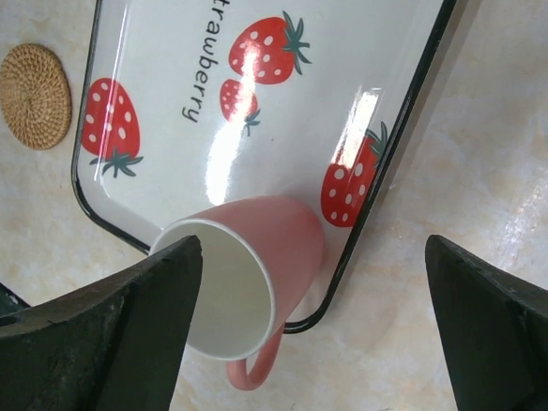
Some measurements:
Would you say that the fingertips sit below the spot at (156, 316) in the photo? No.
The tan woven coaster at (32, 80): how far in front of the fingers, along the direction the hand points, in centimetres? Around 25 centimetres.
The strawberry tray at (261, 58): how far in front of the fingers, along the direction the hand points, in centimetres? Around 18 centimetres.
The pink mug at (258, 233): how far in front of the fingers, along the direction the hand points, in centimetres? Around 4 centimetres.
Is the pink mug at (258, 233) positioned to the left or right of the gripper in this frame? Left.
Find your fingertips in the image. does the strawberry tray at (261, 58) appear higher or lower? Higher.
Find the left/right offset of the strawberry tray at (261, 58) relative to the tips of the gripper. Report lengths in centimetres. Left by 4 centimetres.
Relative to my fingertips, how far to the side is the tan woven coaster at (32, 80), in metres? Left by 0.27 metres.
